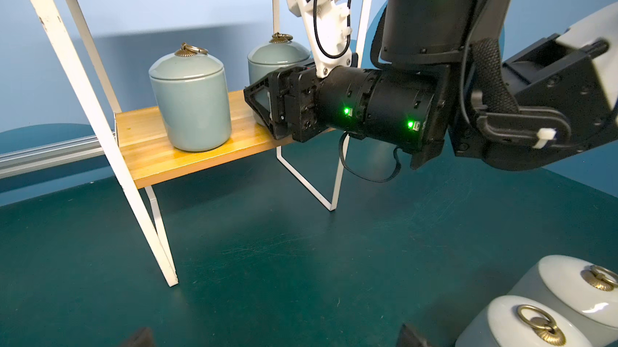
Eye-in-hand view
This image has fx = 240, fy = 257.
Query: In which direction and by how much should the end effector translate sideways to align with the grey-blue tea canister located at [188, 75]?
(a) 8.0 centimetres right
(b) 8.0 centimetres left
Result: b
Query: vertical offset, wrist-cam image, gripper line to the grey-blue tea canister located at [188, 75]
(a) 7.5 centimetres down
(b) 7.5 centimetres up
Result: b
